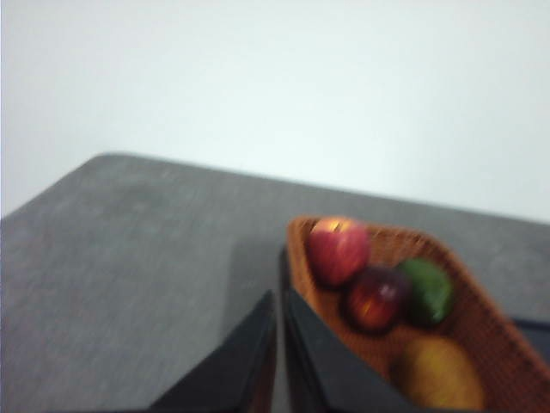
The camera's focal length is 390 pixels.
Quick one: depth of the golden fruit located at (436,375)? The z-distance from the camera to the golden fruit located at (436,375) is 27.8cm.
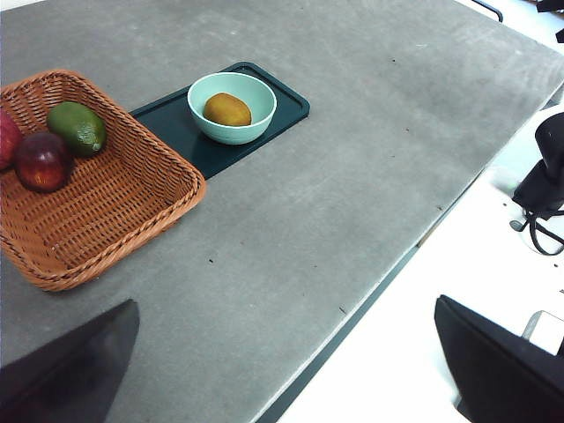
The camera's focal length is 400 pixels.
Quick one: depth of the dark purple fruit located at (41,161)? The z-distance from the camera to the dark purple fruit located at (41,161) is 43.4cm.
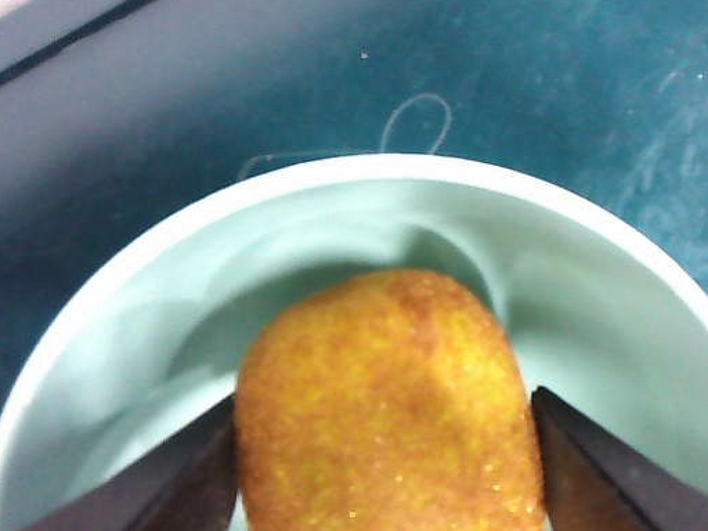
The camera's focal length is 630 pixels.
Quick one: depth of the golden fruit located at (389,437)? The z-distance from the camera to the golden fruit located at (389,437) is 10.1cm.
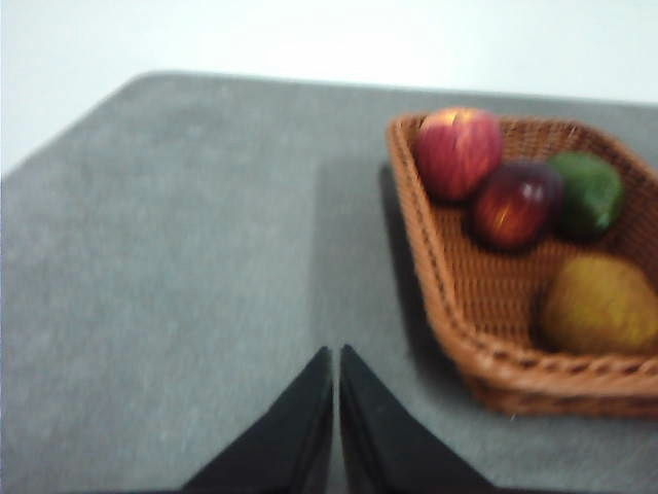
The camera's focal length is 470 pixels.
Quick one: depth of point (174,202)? The z-distance from the camera to point (174,202) is 38.7cm.
